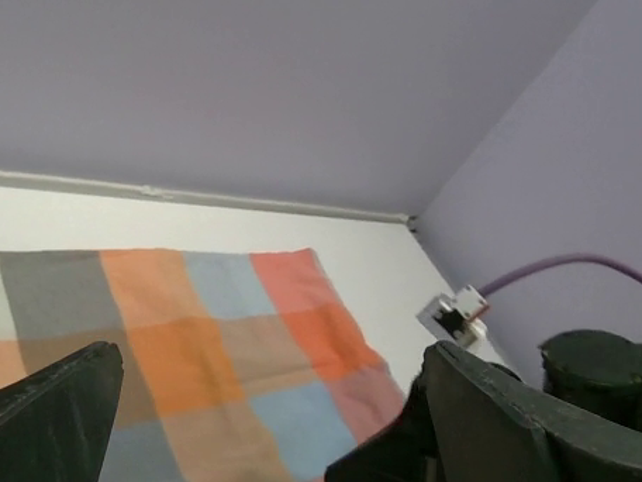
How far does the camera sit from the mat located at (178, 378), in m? About 0.53 m.
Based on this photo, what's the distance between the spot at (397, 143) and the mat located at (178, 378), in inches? roughly 22 in
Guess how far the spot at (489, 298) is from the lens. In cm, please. Roughly 98 cm.
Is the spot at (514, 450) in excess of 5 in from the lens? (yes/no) no
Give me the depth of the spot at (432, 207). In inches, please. Roughly 42 in from the viewpoint.
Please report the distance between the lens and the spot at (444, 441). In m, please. It's 0.13 m away.
